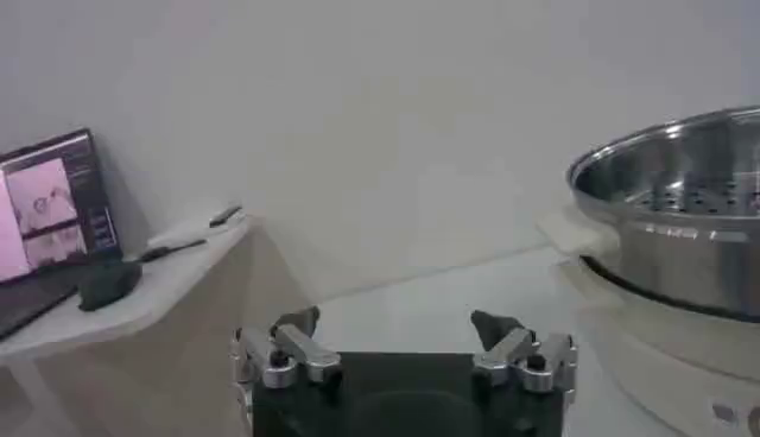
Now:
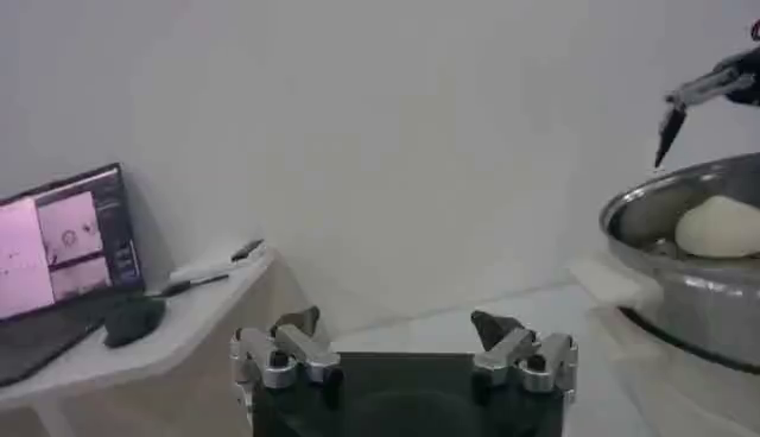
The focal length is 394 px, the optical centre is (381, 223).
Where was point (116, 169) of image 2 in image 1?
[87, 134]
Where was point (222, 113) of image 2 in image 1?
[195, 75]
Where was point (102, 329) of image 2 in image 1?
[77, 294]
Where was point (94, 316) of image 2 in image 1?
[70, 283]
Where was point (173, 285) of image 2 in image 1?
[151, 251]
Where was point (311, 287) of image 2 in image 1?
[291, 254]
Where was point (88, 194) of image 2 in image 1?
[59, 160]
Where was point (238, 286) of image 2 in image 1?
[215, 251]
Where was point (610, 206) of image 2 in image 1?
[579, 163]
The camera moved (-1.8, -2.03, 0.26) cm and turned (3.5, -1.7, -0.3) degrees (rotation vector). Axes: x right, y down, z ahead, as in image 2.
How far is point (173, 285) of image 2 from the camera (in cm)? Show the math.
Same point in image 1: (151, 251)
Lens distortion: small
Corrected for the turn = (151, 251) rotated by (-3.5, 1.7, 0.3) degrees = (165, 273)
Disparity in y = 273 − 285 = -12 px
Pixels from centre = 273 − 223 = 50 px
Depth = (focal length × move down − pixels from centre × move ahead) ÷ disparity = (394 × (-2.03) − 50 × 0.26) ÷ (-12) = (-799.82 − 13) ÷ (-12) = -812.82 ÷ (-12) = 67.7 cm
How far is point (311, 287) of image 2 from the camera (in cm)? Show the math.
Same point in image 1: (291, 254)
Lens distortion: small
Corrected for the turn = (291, 254) rotated by (-3.5, 1.7, 0.3) degrees = (302, 278)
Disparity in x = 302 − 311 = -9 px, too small to triangulate
Depth by eye ≈ 78.0 cm
